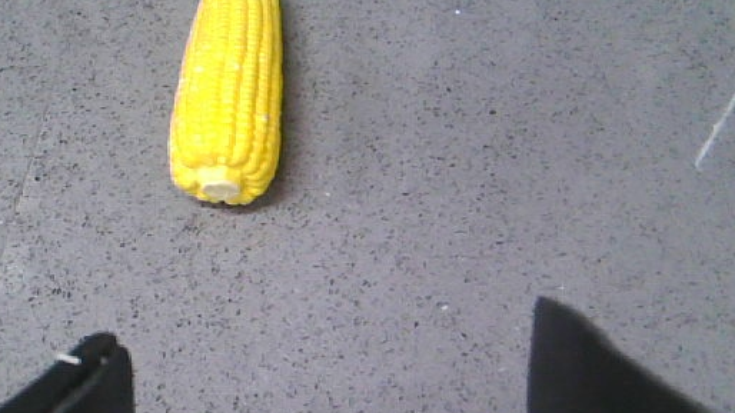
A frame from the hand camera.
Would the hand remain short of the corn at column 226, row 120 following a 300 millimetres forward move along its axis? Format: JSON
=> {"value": false}
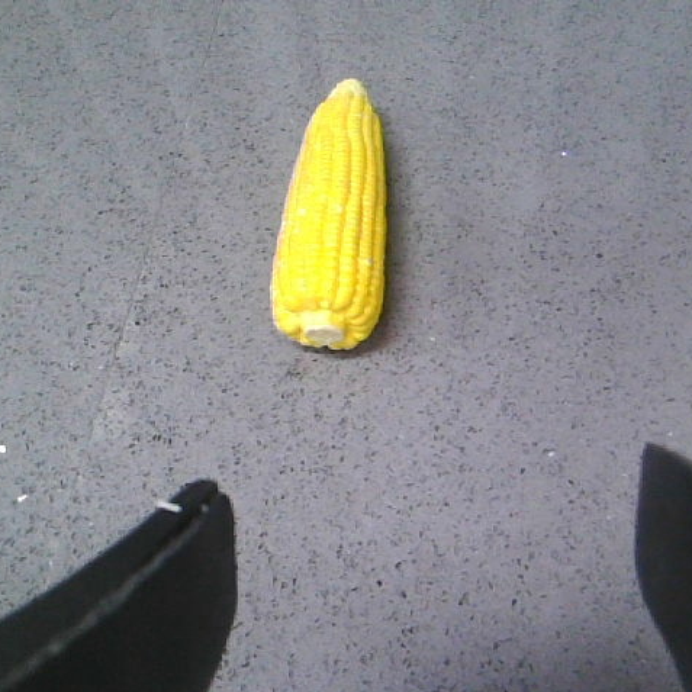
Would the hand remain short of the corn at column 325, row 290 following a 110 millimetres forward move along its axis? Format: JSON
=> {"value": true}
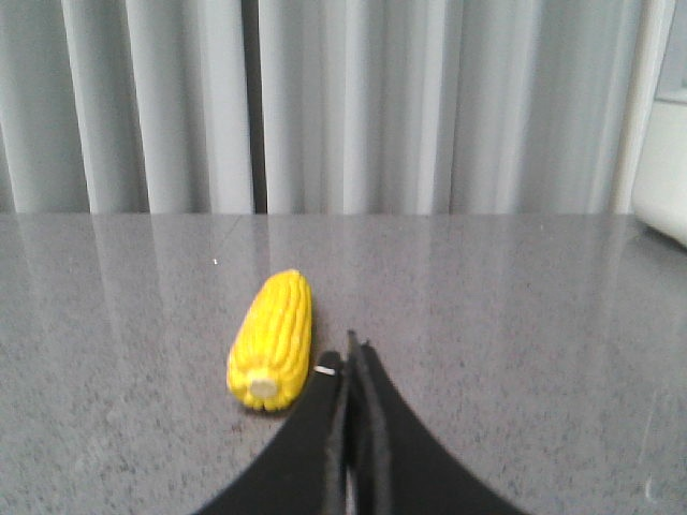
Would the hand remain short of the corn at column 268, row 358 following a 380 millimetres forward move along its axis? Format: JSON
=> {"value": false}
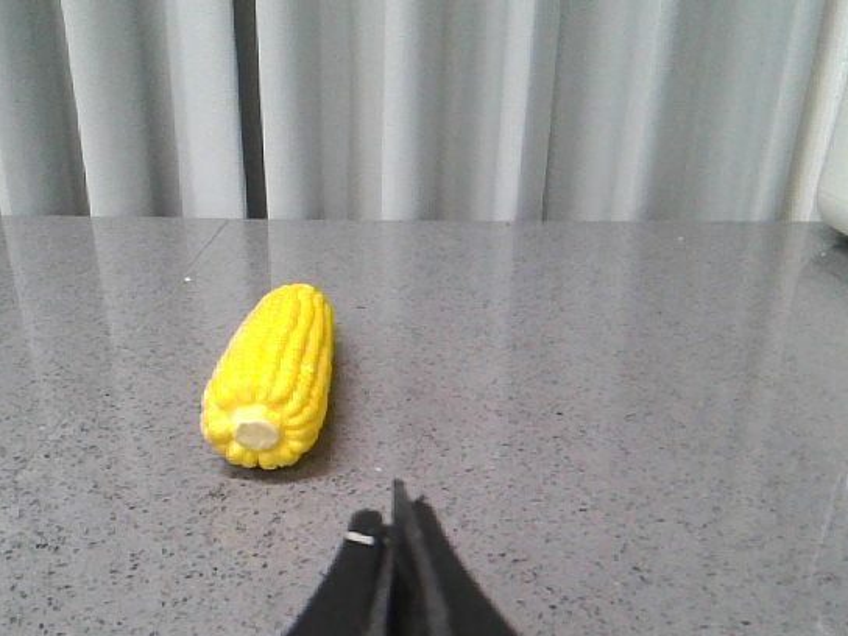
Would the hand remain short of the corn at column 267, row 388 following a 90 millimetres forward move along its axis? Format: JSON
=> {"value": true}
